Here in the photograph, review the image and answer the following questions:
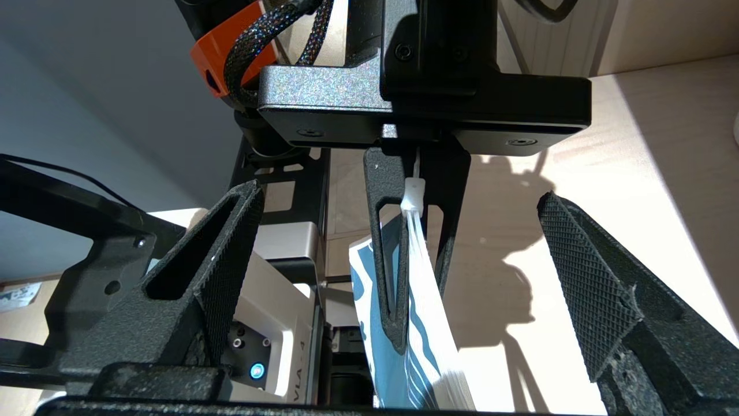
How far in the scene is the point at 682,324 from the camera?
69 millimetres

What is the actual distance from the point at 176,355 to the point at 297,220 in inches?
17.40

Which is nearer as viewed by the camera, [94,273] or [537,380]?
[94,273]

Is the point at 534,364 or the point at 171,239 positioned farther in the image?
the point at 534,364

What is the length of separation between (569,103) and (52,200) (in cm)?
23.8

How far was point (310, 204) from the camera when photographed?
1.695 feet

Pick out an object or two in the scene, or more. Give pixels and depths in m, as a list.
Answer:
- bag [426,358]: 0.117 m

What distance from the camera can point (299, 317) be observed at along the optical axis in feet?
1.33

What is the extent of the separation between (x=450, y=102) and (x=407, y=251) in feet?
0.16

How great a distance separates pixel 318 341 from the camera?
17.67 inches

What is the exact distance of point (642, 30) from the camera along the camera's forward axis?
340 millimetres

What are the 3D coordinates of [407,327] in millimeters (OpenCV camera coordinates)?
(12, 40, 126)

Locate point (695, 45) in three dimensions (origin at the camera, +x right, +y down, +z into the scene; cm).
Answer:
(30.9, -15.4, 35.2)

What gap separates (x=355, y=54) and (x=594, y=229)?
0.10 m

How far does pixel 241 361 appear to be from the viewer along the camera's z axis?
436 millimetres

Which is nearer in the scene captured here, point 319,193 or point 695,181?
point 695,181

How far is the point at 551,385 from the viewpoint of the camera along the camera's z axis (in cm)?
25.2

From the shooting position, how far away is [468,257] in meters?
0.32
